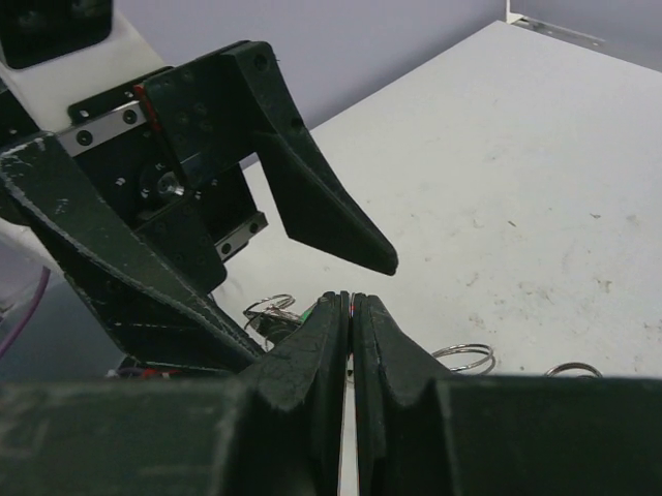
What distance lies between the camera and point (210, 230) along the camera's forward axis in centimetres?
23.3

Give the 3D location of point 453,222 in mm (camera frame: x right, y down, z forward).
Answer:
(153, -32, 553)

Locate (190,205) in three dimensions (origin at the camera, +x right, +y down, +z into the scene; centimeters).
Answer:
(-6.4, -2.0, 21.0)

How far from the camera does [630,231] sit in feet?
1.54

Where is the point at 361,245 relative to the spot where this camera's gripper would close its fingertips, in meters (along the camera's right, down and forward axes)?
(0.008, -0.019, 0.059)

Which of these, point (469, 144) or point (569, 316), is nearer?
point (569, 316)

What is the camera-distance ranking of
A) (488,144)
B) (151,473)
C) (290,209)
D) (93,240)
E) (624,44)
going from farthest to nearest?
(624,44), (488,144), (290,209), (93,240), (151,473)

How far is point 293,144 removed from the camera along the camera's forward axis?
20.6 centimetres

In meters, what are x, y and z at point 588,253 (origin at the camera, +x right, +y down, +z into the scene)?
(0.279, 0.006, 0.469)

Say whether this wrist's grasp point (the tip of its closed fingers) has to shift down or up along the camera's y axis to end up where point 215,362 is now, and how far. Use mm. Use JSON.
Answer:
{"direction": "down", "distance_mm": 27}

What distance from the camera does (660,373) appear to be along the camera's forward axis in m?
0.37

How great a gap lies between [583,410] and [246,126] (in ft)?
0.68

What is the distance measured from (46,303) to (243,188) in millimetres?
588

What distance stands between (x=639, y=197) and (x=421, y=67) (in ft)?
1.51

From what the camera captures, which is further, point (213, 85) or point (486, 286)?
point (486, 286)

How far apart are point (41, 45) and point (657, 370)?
1.571 feet

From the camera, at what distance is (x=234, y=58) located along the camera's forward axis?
19.6cm

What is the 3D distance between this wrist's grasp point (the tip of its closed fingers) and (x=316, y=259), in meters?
0.43

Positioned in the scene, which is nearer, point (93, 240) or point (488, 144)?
point (93, 240)

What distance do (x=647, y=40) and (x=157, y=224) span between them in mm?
791

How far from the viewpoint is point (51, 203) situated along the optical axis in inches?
6.01

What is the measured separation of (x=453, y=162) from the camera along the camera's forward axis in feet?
2.05

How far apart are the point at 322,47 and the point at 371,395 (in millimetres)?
731

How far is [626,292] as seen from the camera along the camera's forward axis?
0.43 metres

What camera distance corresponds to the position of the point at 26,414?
34 mm

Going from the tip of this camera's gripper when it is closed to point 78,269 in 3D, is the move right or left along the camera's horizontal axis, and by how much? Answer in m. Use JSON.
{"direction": "left", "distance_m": 0.101}

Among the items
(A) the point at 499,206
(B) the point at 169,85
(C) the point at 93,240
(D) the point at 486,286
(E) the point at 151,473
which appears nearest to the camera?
(E) the point at 151,473
